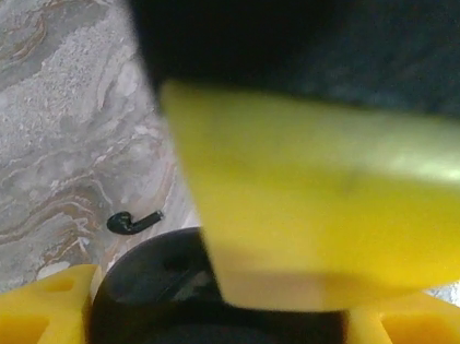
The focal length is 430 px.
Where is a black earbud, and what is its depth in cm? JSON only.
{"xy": [122, 223], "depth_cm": 25.1}
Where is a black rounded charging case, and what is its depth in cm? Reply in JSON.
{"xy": [203, 331], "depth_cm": 6.8}
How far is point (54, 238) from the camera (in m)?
0.264
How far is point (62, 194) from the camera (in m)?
0.272
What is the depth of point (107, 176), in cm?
27.1
